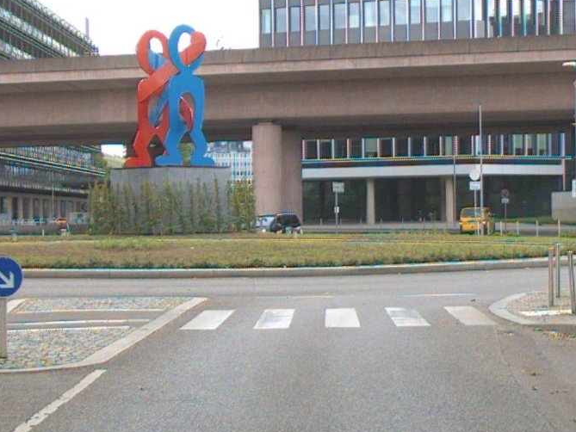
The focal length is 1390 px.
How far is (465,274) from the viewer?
3433 centimetres

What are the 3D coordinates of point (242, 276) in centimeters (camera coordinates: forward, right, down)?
(3383, -110, 141)

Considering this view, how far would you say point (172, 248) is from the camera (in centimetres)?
3981

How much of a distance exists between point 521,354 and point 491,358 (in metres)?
0.83

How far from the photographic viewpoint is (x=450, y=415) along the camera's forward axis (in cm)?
1085

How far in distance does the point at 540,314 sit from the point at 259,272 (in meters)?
13.6

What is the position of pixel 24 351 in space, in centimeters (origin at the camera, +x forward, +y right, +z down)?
(1548, -292, 144)

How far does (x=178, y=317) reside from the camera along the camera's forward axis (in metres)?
21.0

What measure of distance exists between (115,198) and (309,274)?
1841cm

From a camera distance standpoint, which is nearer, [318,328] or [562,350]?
[562,350]

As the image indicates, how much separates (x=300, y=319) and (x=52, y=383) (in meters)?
8.32

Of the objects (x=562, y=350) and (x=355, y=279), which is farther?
(x=355, y=279)

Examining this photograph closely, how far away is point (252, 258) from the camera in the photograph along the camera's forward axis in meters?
37.2

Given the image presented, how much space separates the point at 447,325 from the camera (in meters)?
19.3

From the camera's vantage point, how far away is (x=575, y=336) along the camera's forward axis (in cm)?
1732

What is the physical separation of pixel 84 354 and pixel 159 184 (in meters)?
35.2

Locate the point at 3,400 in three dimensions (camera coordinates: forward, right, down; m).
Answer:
(11.69, -2.39, 1.48)

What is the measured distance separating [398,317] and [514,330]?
2.87m

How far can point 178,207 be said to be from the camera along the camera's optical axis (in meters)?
49.6

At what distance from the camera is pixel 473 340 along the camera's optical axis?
17.3 m

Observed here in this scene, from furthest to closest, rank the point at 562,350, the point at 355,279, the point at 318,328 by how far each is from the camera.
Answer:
the point at 355,279 > the point at 318,328 > the point at 562,350

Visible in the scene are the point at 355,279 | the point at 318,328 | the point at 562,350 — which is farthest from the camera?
the point at 355,279
